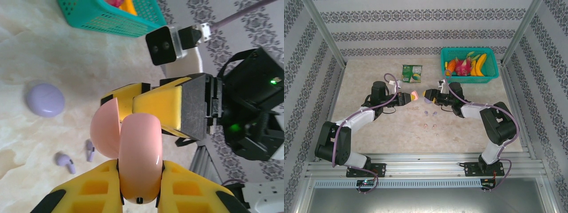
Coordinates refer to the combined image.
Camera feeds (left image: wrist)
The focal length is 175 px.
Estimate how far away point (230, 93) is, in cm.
22.5
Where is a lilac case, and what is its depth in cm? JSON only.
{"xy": [44, 99], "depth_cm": 23.4}
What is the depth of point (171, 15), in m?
0.690
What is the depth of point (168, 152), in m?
0.491
